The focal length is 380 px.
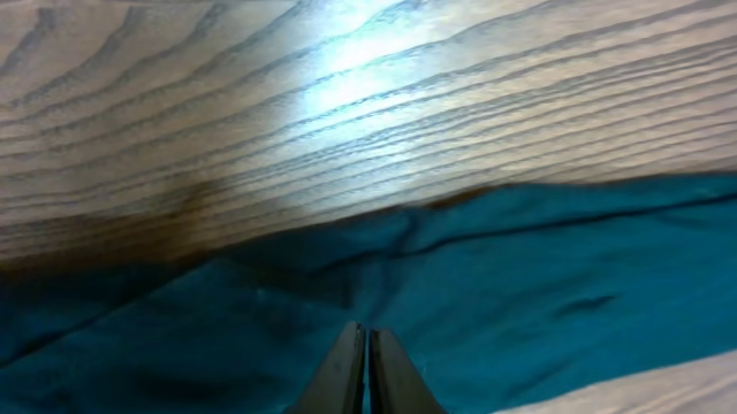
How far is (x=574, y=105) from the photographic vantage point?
0.201m

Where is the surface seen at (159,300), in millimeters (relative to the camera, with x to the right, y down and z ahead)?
(-100, 44, 176)

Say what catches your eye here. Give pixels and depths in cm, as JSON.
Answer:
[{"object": "cloth", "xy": [519, 276], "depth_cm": 22.2}]

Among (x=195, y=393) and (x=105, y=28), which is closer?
(x=105, y=28)

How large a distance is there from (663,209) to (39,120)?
13.02 inches

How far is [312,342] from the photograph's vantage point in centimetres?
20.3

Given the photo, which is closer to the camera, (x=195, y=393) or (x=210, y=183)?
(x=210, y=183)

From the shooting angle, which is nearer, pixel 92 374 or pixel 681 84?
pixel 92 374

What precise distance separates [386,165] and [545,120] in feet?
0.297

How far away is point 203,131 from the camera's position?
16.3 cm

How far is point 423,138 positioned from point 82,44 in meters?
0.148

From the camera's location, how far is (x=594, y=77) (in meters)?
0.199

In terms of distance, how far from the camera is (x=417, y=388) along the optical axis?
62mm

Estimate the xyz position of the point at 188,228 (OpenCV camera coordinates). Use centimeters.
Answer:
(-8.4, 1.0, 17.3)

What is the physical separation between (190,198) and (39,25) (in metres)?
0.083

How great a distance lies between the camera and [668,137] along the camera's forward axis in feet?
0.728

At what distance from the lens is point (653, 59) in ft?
0.671

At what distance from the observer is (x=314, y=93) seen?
169mm
